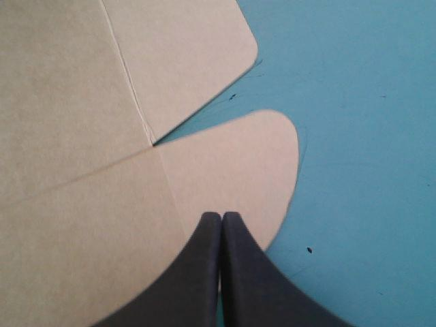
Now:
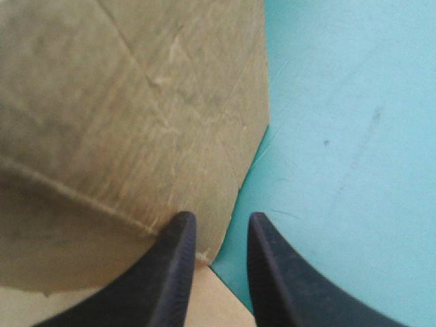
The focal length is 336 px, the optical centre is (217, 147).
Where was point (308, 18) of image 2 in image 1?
out of view
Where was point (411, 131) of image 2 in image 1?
out of view
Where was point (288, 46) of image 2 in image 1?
out of view
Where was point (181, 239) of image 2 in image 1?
on the gripper
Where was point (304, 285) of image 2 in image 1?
on the gripper
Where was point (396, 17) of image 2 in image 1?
out of view
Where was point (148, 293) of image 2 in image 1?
on the gripper
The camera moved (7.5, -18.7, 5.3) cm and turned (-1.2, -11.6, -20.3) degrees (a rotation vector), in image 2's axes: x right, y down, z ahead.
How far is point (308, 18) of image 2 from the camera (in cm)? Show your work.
Same point in image 1: out of view, so can't triangulate
Depth by eye ≈ 25.6 cm
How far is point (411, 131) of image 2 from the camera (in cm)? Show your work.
Same point in image 1: out of view, so can't triangulate
Depth by eye ≈ 21.8 cm
